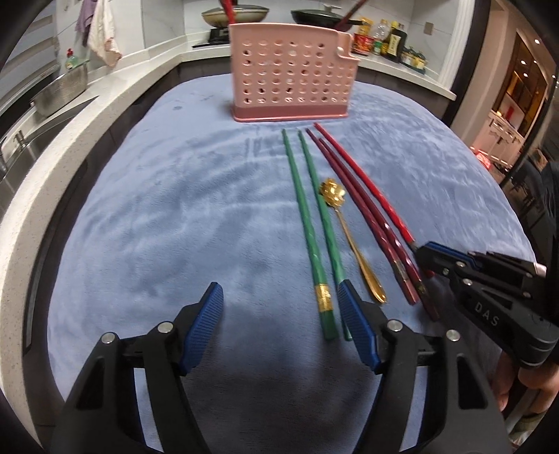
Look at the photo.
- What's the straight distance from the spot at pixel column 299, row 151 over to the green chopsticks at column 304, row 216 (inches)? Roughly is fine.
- 4 inches
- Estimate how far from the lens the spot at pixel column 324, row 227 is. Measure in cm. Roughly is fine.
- 18 centimetres
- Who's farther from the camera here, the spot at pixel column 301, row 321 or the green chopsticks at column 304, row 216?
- The green chopsticks at column 304, row 216
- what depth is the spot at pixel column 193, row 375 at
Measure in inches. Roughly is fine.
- 4 inches
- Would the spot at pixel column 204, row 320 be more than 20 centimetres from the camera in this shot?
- No
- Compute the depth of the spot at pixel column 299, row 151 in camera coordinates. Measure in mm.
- 238 millimetres
